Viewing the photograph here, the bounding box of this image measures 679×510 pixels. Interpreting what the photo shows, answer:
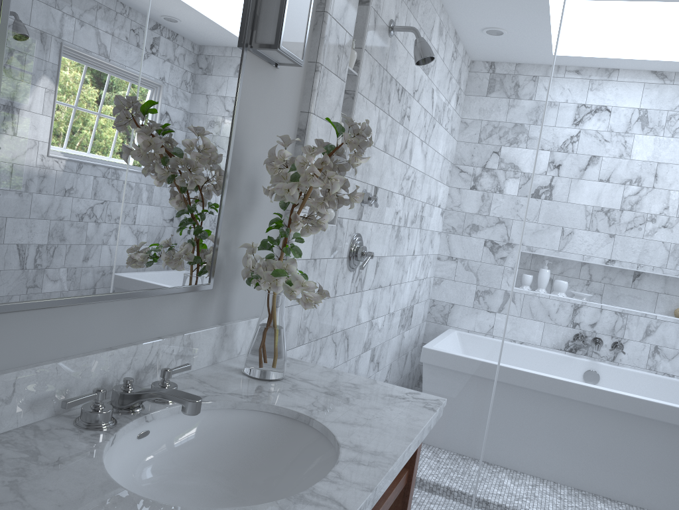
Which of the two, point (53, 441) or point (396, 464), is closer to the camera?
point (53, 441)

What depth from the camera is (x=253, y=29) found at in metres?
1.58

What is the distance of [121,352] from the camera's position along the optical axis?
1.29 m

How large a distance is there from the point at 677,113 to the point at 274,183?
5709 millimetres

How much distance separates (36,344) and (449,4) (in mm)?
6191

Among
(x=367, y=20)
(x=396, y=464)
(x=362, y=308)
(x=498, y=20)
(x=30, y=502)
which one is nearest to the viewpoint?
(x=30, y=502)

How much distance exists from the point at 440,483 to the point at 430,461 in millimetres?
301

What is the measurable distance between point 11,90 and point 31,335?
44 centimetres

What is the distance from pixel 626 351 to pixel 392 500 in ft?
14.4

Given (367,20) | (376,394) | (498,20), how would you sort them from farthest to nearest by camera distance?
(498,20) → (367,20) → (376,394)

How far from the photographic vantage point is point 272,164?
1562 mm

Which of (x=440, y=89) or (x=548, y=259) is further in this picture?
(x=440, y=89)

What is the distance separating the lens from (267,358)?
5.19ft

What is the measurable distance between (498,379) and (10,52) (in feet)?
14.5

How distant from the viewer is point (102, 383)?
1253mm

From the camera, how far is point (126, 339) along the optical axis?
52.3 inches

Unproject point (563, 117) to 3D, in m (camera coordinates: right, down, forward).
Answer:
(2.37, -1.45, 6.23)

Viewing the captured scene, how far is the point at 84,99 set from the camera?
1070mm

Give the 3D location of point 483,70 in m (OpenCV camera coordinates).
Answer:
(1.66, -2.13, 6.78)

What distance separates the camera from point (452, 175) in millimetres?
6484

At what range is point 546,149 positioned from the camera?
6174 mm

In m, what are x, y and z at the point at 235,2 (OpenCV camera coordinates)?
(-0.26, -0.62, 1.45)

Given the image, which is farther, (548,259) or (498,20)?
(498,20)
